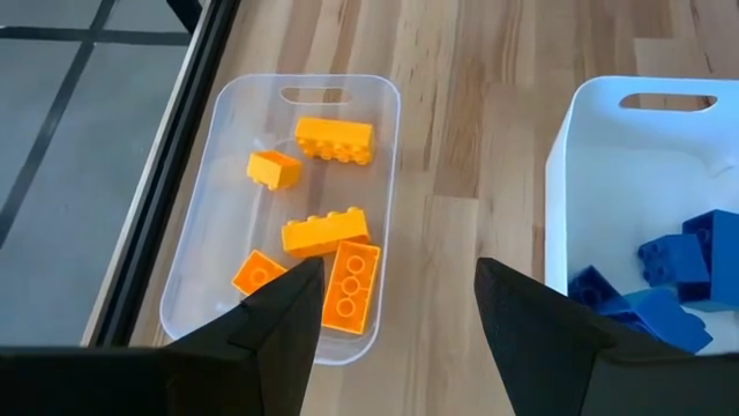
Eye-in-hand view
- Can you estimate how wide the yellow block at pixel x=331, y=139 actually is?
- ~1.3 inches
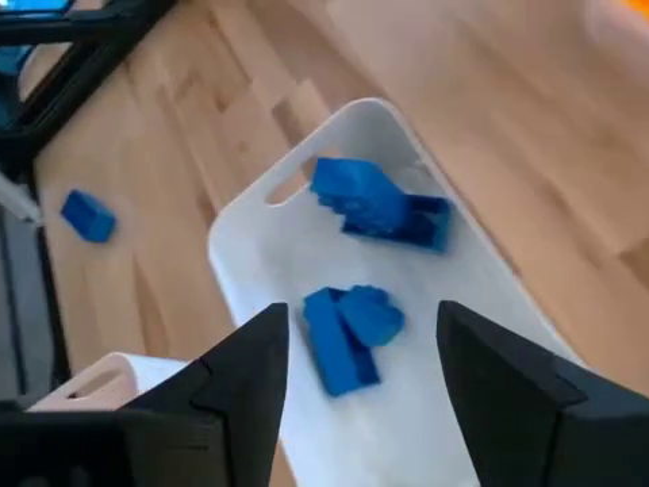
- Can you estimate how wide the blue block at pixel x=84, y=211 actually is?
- ~1.5 inches
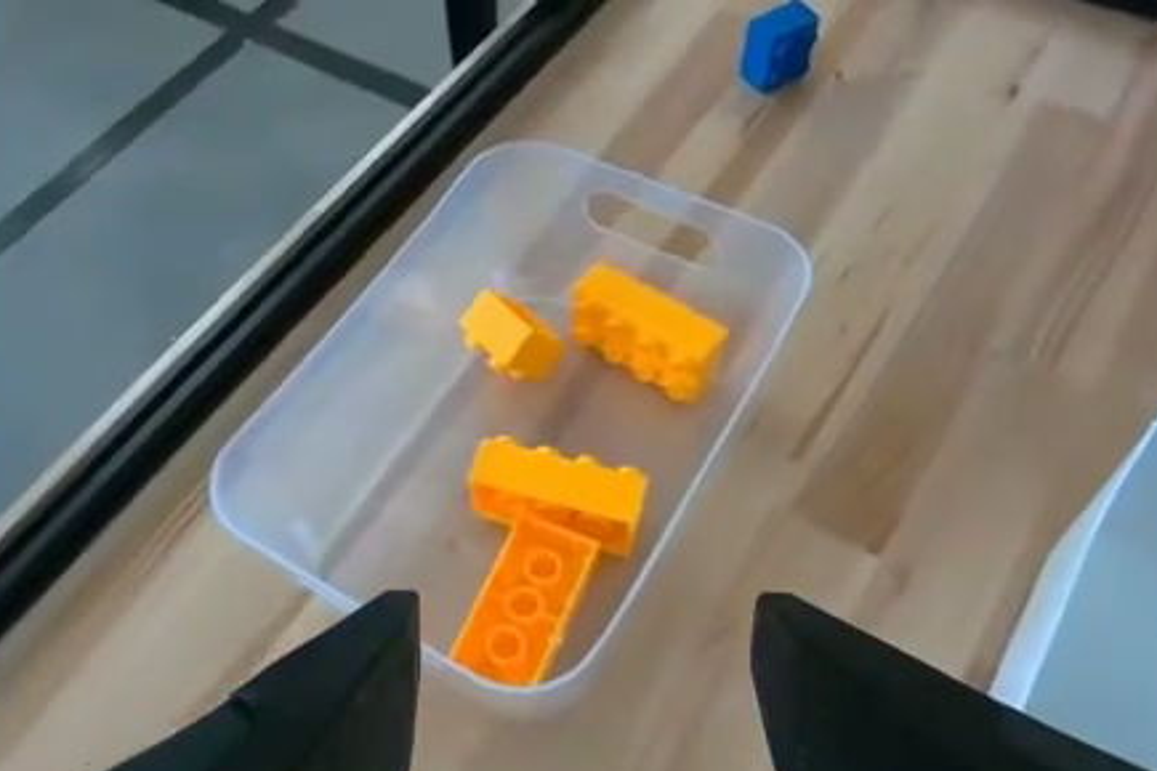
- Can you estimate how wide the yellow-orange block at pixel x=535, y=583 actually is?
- ~1.3 inches
